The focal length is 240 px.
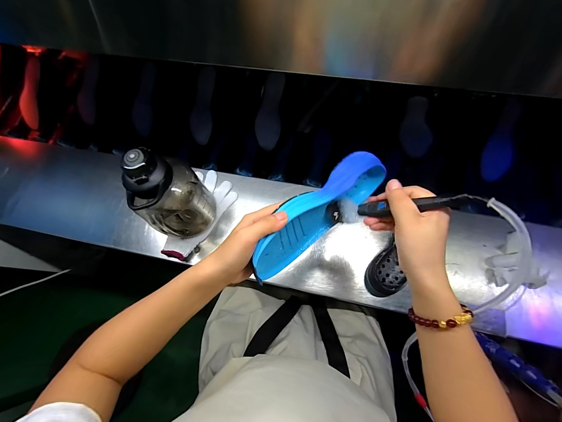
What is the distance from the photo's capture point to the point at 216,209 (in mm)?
571

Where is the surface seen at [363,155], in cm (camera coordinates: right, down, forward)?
(11.4, -7.7, 33.8)

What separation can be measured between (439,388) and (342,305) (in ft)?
0.993

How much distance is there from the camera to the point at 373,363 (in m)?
0.427

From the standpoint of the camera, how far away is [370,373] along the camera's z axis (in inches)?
15.58

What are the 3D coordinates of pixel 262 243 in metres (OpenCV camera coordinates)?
(-0.020, 0.035, 0.269)

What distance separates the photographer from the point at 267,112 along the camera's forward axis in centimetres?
68.1

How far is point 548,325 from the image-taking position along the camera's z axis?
0.469 m

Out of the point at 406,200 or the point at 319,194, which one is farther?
the point at 319,194

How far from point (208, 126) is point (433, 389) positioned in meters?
0.712

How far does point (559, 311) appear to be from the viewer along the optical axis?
47.4 cm

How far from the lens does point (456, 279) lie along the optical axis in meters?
0.501

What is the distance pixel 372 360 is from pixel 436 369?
0.605 ft

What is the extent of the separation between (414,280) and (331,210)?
0.136m

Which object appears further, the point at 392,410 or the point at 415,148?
the point at 415,148

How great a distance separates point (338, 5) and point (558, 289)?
71.8cm

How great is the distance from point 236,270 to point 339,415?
0.557 ft

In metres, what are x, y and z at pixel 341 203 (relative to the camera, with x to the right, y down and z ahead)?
(0.082, -0.010, 0.331)

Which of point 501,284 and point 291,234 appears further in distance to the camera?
point 501,284

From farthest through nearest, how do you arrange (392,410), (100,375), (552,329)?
(552,329), (392,410), (100,375)

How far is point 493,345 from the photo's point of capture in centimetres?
39.7

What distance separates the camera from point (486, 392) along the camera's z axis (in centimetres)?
23.6

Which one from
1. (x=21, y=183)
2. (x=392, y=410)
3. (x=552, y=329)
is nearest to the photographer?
(x=392, y=410)
